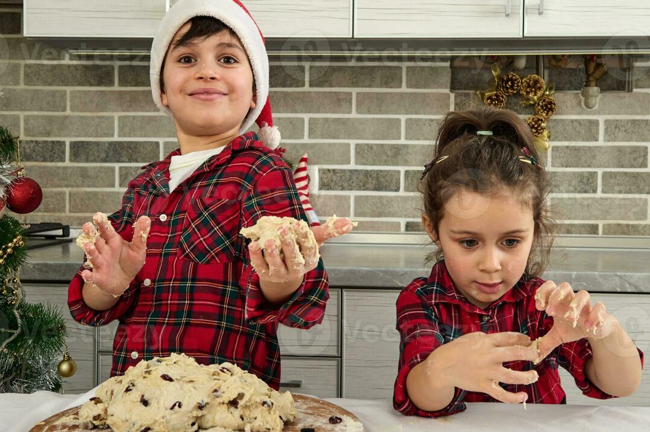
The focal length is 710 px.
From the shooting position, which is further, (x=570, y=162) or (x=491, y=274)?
(x=570, y=162)

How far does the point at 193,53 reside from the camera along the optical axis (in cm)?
109

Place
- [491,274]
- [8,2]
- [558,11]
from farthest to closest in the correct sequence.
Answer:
[8,2], [558,11], [491,274]

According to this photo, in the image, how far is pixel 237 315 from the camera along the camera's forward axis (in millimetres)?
1069

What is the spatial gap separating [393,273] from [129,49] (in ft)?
3.48

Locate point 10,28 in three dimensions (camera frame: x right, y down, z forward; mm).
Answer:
(-996, -595, 2298)

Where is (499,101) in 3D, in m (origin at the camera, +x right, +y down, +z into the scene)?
(0.53, -0.35, 2.15)

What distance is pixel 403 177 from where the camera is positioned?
223cm

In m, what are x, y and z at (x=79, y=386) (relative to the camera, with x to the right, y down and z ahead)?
(-0.62, 0.43, 1.82)

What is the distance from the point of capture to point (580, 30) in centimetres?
186

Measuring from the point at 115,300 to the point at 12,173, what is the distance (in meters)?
0.50

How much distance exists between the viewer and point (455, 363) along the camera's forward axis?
808mm

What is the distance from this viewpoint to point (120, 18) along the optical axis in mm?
1972

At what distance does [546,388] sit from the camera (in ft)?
3.57

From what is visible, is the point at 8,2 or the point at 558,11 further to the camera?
the point at 8,2

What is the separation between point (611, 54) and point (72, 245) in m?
1.70

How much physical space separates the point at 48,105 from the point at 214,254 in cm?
148

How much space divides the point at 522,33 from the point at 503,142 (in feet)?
2.97

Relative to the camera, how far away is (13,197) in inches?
56.4

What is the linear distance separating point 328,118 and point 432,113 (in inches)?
12.7

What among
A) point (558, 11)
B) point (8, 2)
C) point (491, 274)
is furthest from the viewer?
point (8, 2)

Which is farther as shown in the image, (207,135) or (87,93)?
(87,93)

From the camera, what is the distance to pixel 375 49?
6.86 ft
